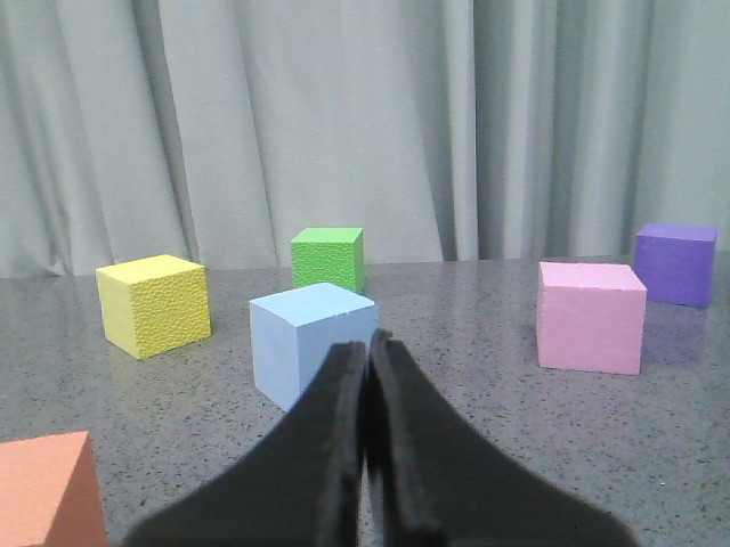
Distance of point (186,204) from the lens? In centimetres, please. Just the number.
66
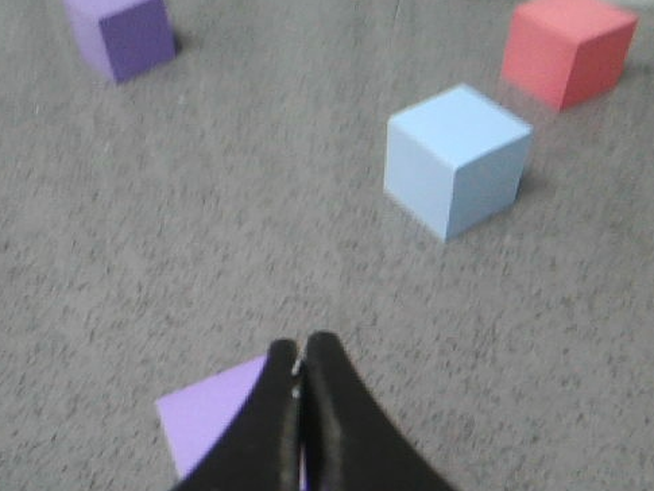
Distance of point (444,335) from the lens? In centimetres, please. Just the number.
37
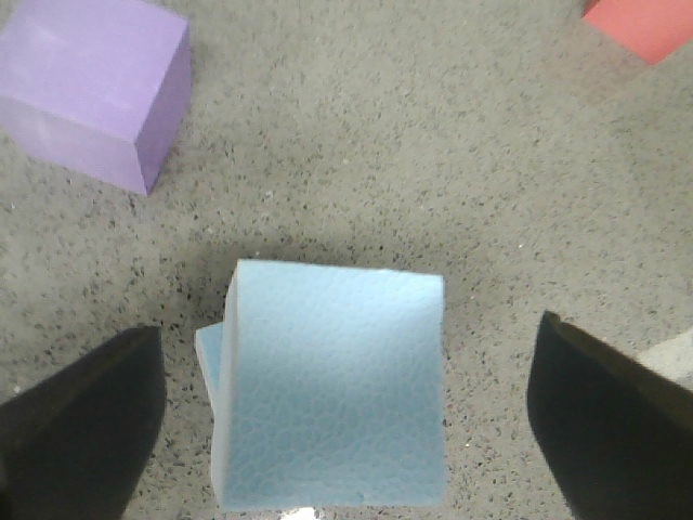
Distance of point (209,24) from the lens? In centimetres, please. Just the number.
29
